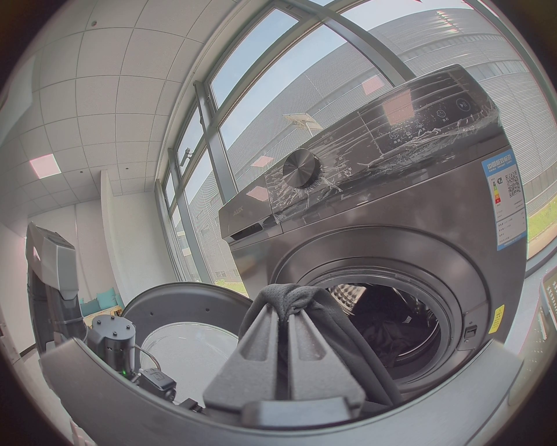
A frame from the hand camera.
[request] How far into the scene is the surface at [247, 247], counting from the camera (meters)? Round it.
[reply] 0.35
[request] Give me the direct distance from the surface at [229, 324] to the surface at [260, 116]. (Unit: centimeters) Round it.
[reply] 140
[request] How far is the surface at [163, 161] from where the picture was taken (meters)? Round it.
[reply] 2.65
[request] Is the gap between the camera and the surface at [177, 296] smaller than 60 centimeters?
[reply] yes
